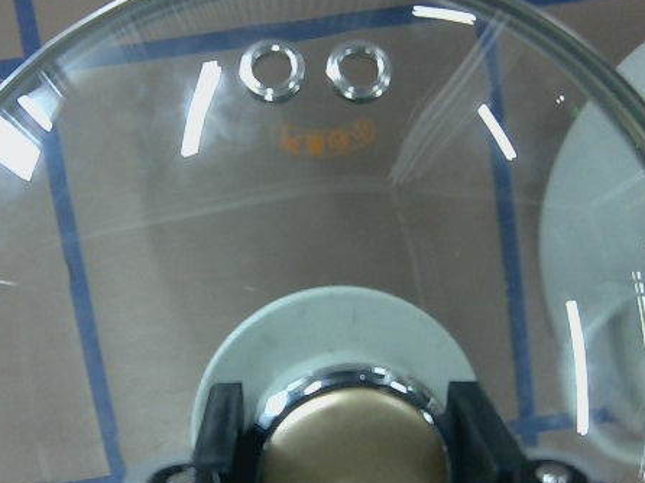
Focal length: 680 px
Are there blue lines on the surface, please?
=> Yes, there are.
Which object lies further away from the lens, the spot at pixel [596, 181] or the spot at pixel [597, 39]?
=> I think the spot at pixel [597, 39].
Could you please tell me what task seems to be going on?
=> A gripper seems to be handling a clear lid by its knob.
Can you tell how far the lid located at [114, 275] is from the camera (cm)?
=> Looks like 37.9 cm.
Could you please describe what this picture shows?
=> A close-up view through a clear glass lid with a gold-topped knob, held by dark gripper fingers above a brownish surface marked with blue lines, with pale round objects below.
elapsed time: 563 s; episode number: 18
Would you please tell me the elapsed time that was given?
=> The elapsed time given is 563 s.
